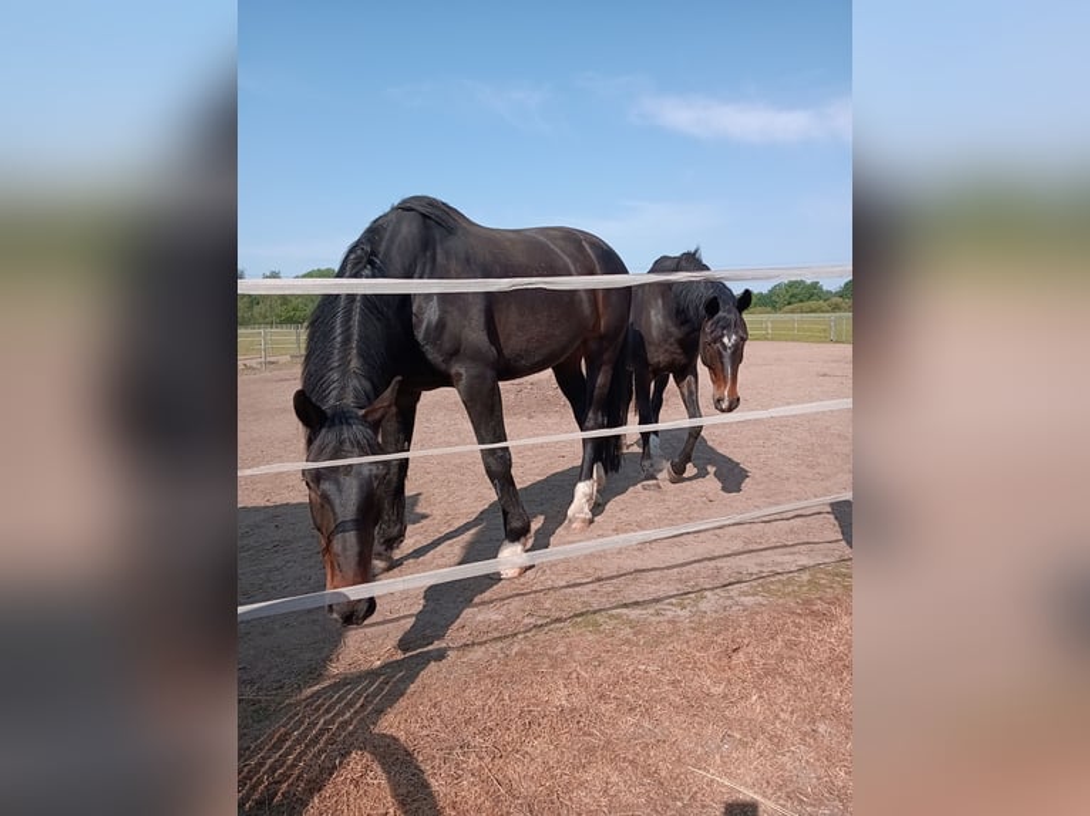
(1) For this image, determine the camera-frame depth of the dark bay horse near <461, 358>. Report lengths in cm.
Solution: 308 centimetres
